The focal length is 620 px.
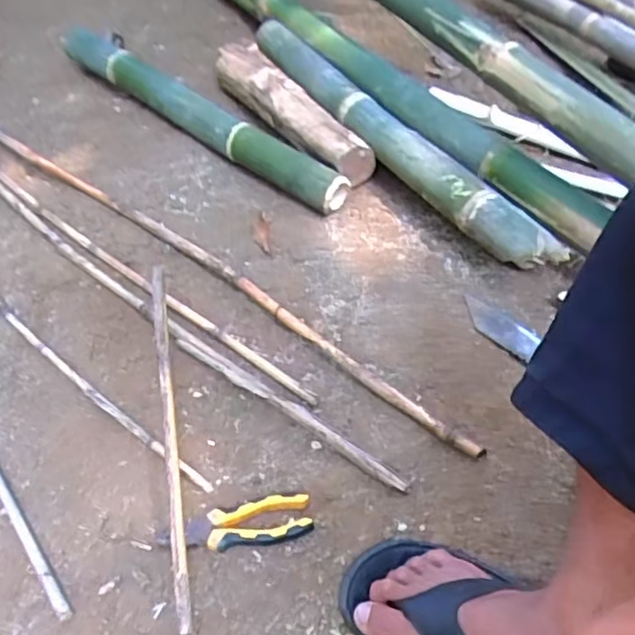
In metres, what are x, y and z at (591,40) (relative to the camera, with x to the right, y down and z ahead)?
(0.569, -0.575, 1.284)

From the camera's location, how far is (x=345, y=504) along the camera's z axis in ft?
2.178

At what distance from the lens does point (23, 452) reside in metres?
0.716

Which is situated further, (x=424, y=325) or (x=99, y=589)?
(x=424, y=325)

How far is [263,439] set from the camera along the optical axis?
738 millimetres

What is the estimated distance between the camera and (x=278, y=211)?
971mm

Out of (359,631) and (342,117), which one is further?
(342,117)

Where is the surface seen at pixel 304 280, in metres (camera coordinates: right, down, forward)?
(-0.018, -0.053, 0.871)

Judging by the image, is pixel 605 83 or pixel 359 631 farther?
pixel 605 83

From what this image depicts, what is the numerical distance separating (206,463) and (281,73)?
0.713 meters

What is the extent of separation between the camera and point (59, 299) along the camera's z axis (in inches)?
33.89

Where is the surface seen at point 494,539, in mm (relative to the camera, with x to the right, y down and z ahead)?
(183, 229, 638)

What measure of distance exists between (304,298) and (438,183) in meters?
0.254

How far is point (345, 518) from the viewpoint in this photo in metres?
0.650

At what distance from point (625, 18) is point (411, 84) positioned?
438 mm

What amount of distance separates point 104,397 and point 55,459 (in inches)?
3.57

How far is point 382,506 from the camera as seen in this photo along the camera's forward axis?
0.663 metres

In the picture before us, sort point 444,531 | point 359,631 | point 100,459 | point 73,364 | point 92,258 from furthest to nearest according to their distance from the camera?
point 92,258 → point 73,364 → point 100,459 → point 444,531 → point 359,631

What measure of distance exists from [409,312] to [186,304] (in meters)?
0.305

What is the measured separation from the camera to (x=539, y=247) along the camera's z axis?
0.794 metres

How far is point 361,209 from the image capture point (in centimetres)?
96.7

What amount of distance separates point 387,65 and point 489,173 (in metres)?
0.378

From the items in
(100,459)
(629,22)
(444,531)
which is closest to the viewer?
(444,531)
